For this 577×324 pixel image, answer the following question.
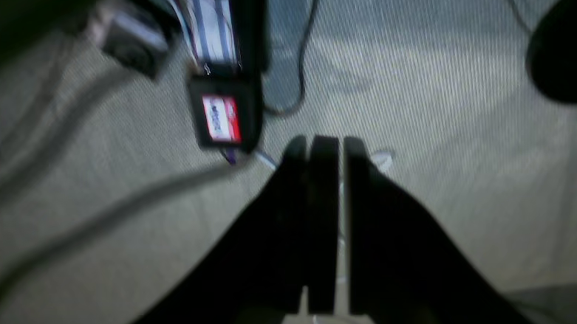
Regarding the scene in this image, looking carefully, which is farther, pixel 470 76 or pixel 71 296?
pixel 71 296

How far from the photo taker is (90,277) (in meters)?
0.944

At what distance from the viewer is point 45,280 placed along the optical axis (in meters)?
0.964

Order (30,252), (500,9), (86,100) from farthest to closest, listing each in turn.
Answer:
(30,252)
(86,100)
(500,9)

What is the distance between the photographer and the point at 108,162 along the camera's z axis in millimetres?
741

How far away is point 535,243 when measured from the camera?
0.786 meters

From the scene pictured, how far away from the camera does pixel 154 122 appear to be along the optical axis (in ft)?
2.243

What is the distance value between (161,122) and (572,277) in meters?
0.929

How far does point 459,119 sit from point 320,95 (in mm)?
223

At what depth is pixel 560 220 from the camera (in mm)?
741

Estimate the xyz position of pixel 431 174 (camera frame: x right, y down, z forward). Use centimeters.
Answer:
(25.2, 2.2, 69.2)

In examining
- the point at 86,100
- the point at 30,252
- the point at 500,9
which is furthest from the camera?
the point at 30,252

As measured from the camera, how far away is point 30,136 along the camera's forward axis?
2.351 ft

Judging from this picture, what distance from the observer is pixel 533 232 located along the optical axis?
30.23 inches

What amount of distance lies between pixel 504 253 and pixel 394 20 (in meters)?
0.566

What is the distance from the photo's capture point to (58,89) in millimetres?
660

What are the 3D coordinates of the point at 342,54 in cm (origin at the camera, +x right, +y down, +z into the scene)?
(7.7, -14.8, 57.7)

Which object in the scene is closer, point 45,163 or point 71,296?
point 45,163

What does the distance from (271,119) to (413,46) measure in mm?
235

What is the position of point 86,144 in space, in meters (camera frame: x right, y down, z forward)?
(-0.331, -0.026, 0.719)

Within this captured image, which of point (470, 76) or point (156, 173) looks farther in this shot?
point (156, 173)

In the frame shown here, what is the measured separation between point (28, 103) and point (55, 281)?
0.479 metres

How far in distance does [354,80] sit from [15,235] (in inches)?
29.61
